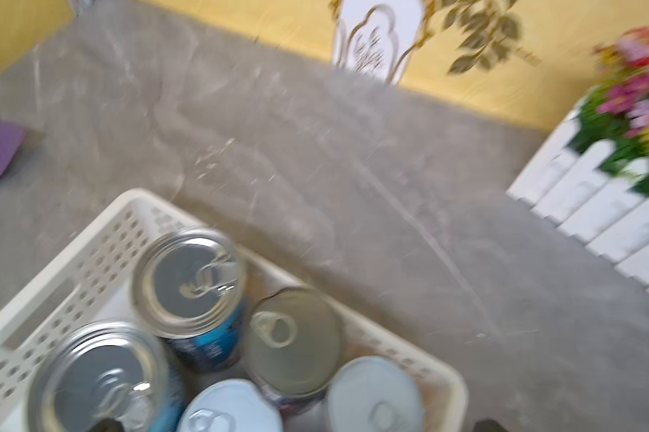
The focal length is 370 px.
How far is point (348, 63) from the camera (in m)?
0.631
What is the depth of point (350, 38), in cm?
59.9
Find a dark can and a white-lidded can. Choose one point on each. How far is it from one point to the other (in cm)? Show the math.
Dark can: pixel (191, 267), depth ≈ 27.7 cm
White-lidded can: pixel (231, 427), depth ≈ 26.7 cm
Gap across the image ≈ 11.3 cm
Depth gap = 27.7 - 26.7 = 1.0 cm
Distance = sqrt(gap across the image^2 + depth gap^2) = sqrt(11.3^2 + 1.0^2) = 11.3 cm
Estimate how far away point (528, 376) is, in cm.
36.7
